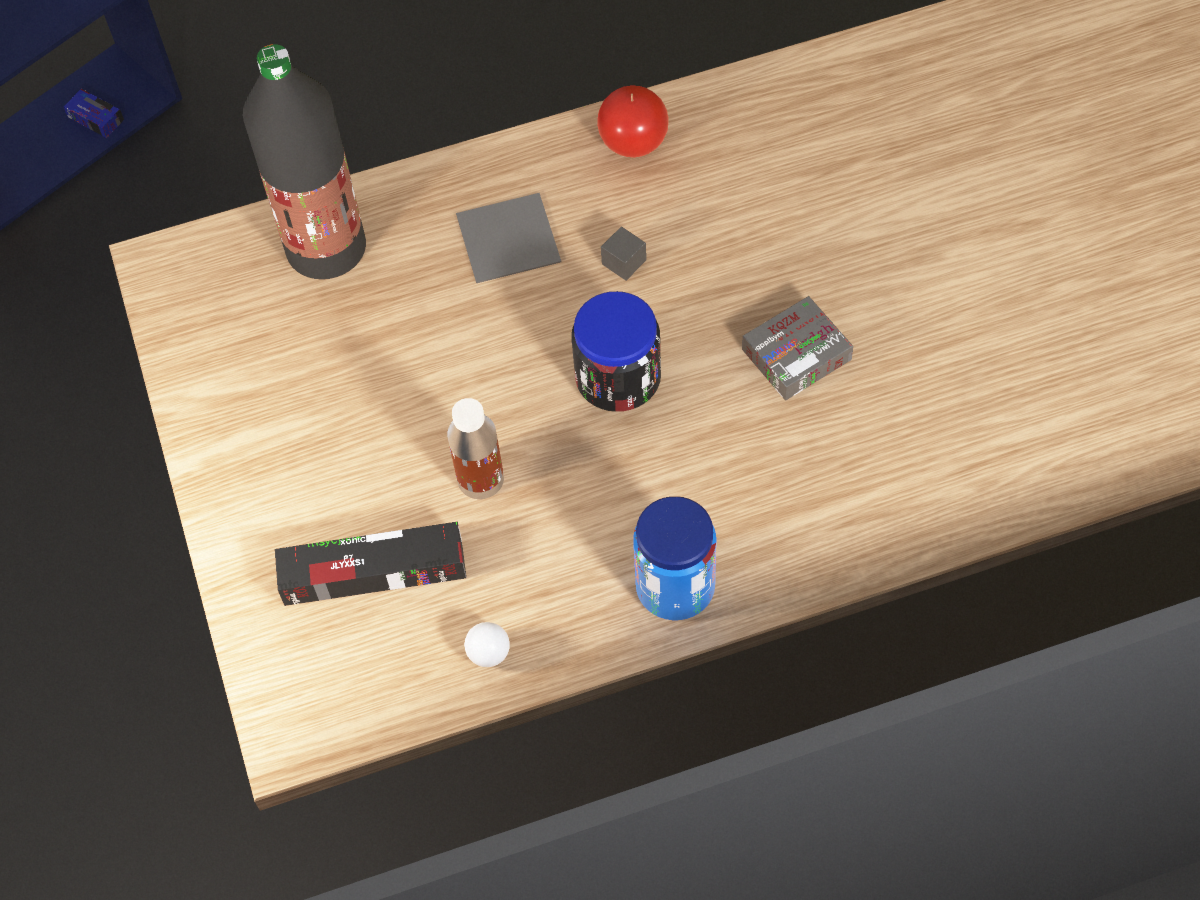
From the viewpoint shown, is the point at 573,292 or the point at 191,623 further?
the point at 191,623

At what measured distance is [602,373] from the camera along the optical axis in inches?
76.65

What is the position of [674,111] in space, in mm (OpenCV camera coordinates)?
(83, -379, 2201)

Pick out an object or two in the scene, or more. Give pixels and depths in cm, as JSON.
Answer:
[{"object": "tile", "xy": [508, 238], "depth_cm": 212.2}]

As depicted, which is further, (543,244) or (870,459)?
(543,244)

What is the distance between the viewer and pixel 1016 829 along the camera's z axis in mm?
2060

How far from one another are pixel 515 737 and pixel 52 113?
4.312 feet

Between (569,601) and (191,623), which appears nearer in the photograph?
(569,601)

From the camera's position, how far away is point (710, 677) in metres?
2.651

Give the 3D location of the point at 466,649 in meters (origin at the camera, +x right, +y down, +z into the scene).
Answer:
(-0.127, 0.189, 1.864)

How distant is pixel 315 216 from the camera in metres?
2.011

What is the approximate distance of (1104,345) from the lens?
2.031 m

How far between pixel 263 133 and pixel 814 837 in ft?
2.801

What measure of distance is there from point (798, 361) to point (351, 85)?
1.406 m

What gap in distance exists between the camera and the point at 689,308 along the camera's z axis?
81.62 inches

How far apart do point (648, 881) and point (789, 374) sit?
0.536 metres

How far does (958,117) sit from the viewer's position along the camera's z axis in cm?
218.1

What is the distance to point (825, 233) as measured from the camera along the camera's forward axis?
2112 millimetres
